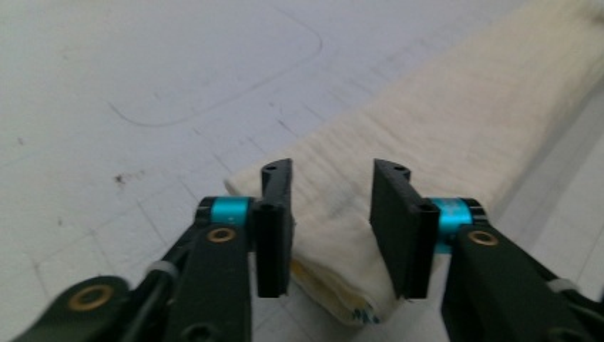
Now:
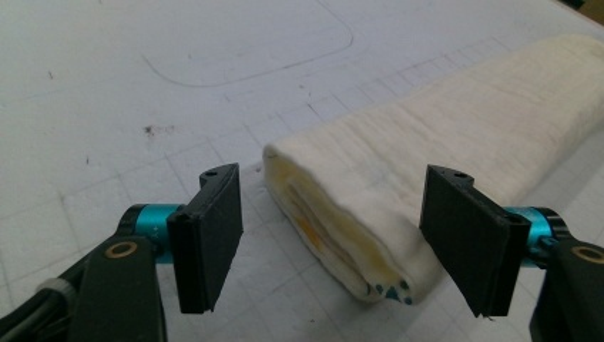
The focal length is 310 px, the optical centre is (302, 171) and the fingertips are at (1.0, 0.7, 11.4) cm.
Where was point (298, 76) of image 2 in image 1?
[267, 93]
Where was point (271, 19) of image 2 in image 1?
[235, 39]
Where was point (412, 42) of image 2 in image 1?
[384, 33]
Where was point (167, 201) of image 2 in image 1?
[142, 250]
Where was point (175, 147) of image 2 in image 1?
[147, 192]
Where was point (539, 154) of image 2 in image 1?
[521, 138]
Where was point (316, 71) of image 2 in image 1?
[286, 85]
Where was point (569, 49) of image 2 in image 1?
[554, 13]
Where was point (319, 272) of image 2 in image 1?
[303, 301]
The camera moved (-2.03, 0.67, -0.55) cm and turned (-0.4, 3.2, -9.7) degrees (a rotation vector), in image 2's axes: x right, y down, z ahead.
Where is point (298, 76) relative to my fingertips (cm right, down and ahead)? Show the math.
Same point in image 1: (267, 93)
Lens distortion: small
With the camera's turn undone = (267, 93) rotated by (0.4, -3.2, 9.7) degrees = (263, 84)
Parallax in x = 263 - 298 = -35 px
Pixels from centre = 263 - 302 = -39 px
Depth = (focal length * move right - pixels from centre * move ahead) / parallax = (310 * (-2.03) - (-39) * (-0.55)) / (-35) = (-629.3 - 21.45) / (-35) = -650.75 / (-35) = 18.6 cm
Right of the camera = (x - centre x) * depth / focal length = (298 - 302) * 18.6 / 310 = -0.2 cm
Down from the camera = (y - centre y) * depth / focal length = (76 - 171) * 18.6 / 310 = -5.7 cm
From the fingertips = (right, down, depth) - fingertips = (-0.2, -5.7, 18.6) - (1.0, 0.7, 11.4) = (-1.2, -6.4, 7.2) cm
Would closing now pinch that exact spot? no
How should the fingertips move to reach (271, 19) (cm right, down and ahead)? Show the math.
Same point in image 1: (235, 39)
Lens distortion: small
With the camera's turn undone = (235, 39) rotated by (0.4, -3.2, 9.7) degrees = (240, 24)
Parallax in x = 240 - 271 = -31 px
Pixels from centre = 240 - 302 = -62 px
Depth = (focal length * move right - pixels from centre * move ahead) / parallax = (310 * (-2.03) - (-62) * (-0.55)) / (-31) = (-629.3 - 34.1) / (-31) = -663.4 / (-31) = 21.4 cm
Right of the camera = (x - centre x) * depth / focal length = (271 - 302) * 21.4 / 310 = -2.1 cm
Down from the camera = (y - centre y) * depth / focal length = (19 - 171) * 21.4 / 310 = -10.5 cm
From the fingertips = (right, down, depth) - fingertips = (-2.1, -10.5, 21.4) - (1.0, 0.7, 11.4) = (-3.1, -11.2, 10.0) cm
Would closing now pinch that exact spot? no
